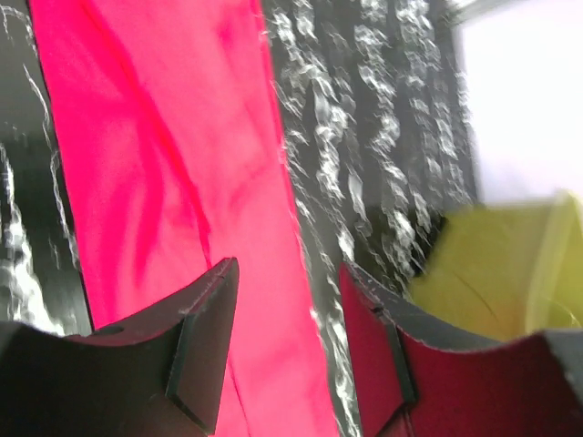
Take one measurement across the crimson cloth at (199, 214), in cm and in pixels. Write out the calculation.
Actual size ~ 21.2 cm
Edges: (76, 237), (292, 198)
Size in pixels = sqrt((292 - 76)**2 + (237 - 198)**2) = 219 px
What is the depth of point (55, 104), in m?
0.26
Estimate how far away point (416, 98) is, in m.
0.56
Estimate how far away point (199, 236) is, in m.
0.33
